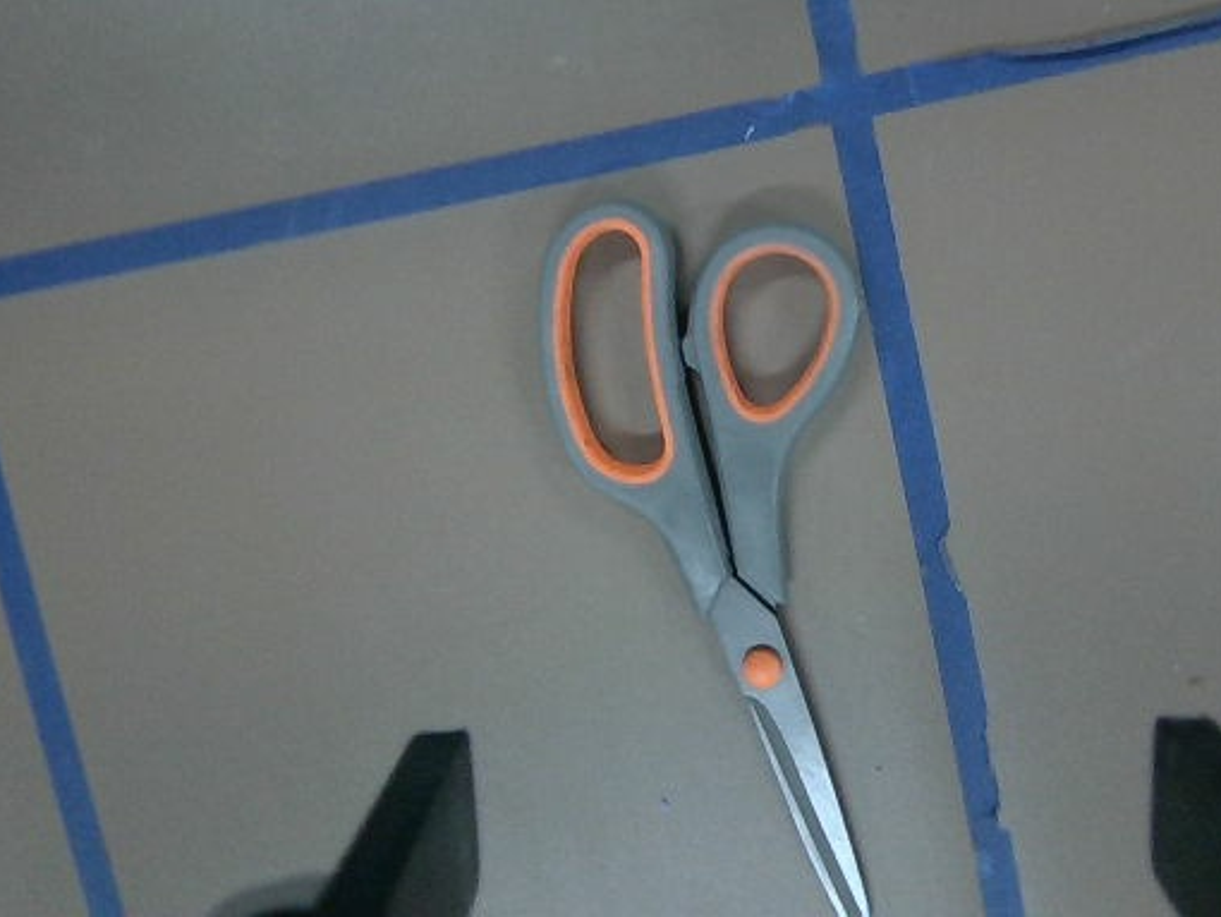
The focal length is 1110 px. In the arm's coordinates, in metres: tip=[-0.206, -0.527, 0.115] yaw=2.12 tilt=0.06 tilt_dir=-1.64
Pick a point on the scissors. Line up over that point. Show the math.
Scissors: at (709, 496)
Going straight down, the gripper lands at: (797, 542)
Offset right in the picture ≈ -0.021 m
Offset up in the picture ≈ 0.013 m
Picture right, in the arm's axes = (cos(yaw), sin(yaw)) = (cos(2.12), sin(2.12)) = (-0.522, 0.853)
Picture up, in the arm's axes = (-sin(yaw), cos(yaw)) = (-0.853, -0.522)
Move = offset right * picture right + offset up * picture up = -0.021 * (-0.522, 0.853) + 0.013 * (-0.853, -0.522) = (0.000, -0.025) m
Goal = tip + move = (-0.206, -0.527) + (0.000, -0.025) = (-0.206, -0.552) m
Length of the move = sqrt(0.000^2 + (-0.025)^2) = 0.025 m
Already lined up (within 0.02 m)? 0.025 >= 0.02, so no
